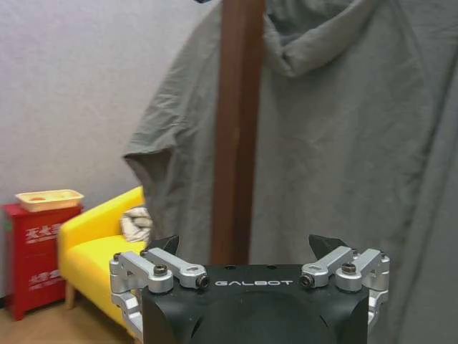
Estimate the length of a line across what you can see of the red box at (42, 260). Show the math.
Physical span ≈ 50.2 cm
Edges: (42, 211), (42, 305)
Span in pixels = 305 − 211 = 94 px
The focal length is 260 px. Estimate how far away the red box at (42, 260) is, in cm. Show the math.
Distance from the camera = focal length × physical span / span in pixels = 260 × 50.2 / 94 = 138.9 cm
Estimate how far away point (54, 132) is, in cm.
139.6
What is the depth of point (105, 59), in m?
1.516
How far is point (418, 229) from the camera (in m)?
0.247
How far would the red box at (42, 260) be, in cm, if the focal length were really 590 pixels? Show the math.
Distance from the camera = focal length × physical span / span in pixels = 590 × 50.2 / 94 = 315.1 cm
